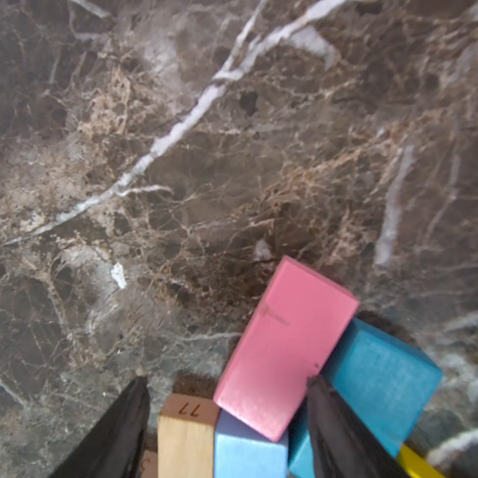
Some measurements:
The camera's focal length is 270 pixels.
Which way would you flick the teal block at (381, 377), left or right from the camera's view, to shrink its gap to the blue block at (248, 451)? left
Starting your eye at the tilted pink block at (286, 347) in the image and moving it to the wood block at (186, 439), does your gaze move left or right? left
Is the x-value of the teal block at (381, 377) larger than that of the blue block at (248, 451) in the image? yes
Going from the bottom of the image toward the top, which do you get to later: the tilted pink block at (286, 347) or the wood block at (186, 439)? the tilted pink block
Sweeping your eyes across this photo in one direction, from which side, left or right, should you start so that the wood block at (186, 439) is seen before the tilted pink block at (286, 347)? left
